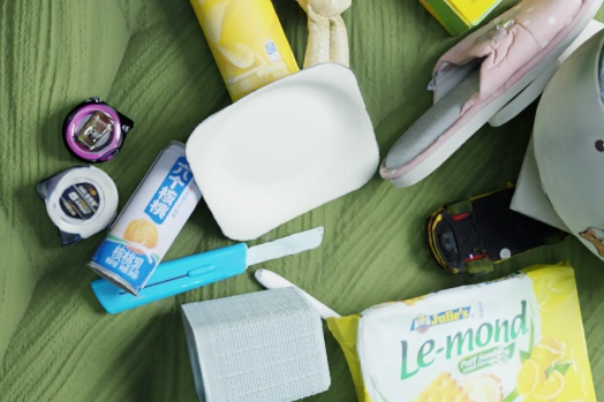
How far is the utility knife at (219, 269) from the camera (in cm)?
96.9
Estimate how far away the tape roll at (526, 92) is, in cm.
98.1
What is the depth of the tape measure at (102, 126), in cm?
95.0
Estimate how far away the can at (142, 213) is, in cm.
93.8
